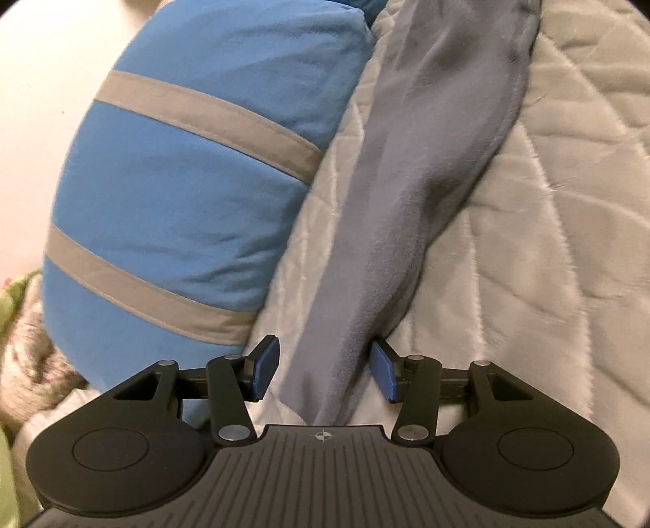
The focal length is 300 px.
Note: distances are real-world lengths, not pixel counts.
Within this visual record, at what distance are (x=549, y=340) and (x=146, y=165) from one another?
34.6 cm

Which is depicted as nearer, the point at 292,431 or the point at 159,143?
the point at 292,431

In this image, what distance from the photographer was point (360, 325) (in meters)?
0.148

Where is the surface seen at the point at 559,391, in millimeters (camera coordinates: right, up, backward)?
(76, -37, -70)

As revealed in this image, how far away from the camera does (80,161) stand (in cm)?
26.1

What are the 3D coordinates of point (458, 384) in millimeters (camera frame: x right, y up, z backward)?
(44, -36, -88)

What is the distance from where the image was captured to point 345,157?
0.268 metres

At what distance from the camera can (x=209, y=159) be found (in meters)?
0.269

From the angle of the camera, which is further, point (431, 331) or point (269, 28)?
point (269, 28)

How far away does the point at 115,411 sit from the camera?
0.059 metres

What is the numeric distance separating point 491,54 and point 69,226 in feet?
1.427

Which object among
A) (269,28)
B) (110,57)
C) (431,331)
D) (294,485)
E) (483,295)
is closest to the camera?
(294,485)

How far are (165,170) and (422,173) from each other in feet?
0.836

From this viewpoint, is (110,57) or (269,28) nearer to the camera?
(269,28)

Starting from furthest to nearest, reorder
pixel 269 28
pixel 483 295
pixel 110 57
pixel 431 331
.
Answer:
pixel 110 57, pixel 269 28, pixel 431 331, pixel 483 295

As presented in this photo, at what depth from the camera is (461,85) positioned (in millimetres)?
124

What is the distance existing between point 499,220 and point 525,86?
2.87 inches

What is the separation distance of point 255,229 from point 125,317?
0.599ft

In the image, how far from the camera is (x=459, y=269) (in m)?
0.127

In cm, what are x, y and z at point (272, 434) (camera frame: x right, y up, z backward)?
(-1.1, -3.6, -6.1)

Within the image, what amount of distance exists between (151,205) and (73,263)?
0.142 meters

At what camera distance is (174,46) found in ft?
0.786

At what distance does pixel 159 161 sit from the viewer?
262 millimetres
